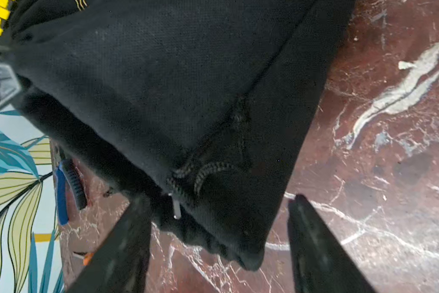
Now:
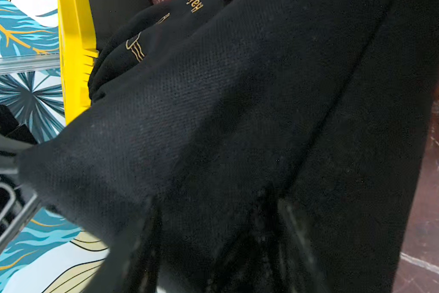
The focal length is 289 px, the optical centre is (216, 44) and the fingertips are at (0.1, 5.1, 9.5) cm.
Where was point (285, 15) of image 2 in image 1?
out of view
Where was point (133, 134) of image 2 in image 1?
[130, 44]
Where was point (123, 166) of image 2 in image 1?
[118, 68]
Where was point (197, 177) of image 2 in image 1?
[176, 87]
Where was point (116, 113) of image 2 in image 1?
[118, 25]
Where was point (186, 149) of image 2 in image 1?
[171, 64]
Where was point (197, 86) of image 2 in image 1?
[188, 16]
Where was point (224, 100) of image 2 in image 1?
[205, 32]
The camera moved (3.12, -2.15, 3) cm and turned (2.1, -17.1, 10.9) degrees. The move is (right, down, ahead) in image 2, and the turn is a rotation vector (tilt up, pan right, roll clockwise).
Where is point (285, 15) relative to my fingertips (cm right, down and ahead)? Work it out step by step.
In image 1: out of view, so can't triangulate
Depth ≈ 11.6 cm
Right of the camera = (x - centre x) * depth / focal length = (285 - 216) * 11.6 / 289 = 2.8 cm
Down from the camera = (y - centre y) * depth / focal length = (15 - 44) * 11.6 / 289 = -1.2 cm
From the fingertips = (right, down, depth) - fingertips = (2.8, -1.2, 11.6) - (0.1, 5.1, 9.5) = (2.7, -6.3, 2.1) cm
Between the fingers? no
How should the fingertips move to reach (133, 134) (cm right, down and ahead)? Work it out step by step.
In image 1: (130, 44)
Lens distortion: small
Corrected for the turn = (130, 44) rotated by (-2.1, 17.1, -10.9) degrees = (221, 62)
Parallax in x = 221 - 133 = 88 px
Pixels from centre = 221 - 216 = 5 px
Depth = (focal length * move right - pixels from centre * move ahead) / parallax = (289 * 3.12 - 5 * 3) / 88 = (901.68 - 15) / 88 = 886.68 / 88 = 10.1 cm
Right of the camera ≈ -2.9 cm
Down from the camera ≈ 2.9 cm
From the fingertips = (right, down, depth) - fingertips = (-2.9, 2.9, 10.1) - (0.1, 5.1, 9.5) = (-3.0, -2.2, 0.6) cm
Between the fingers? maybe
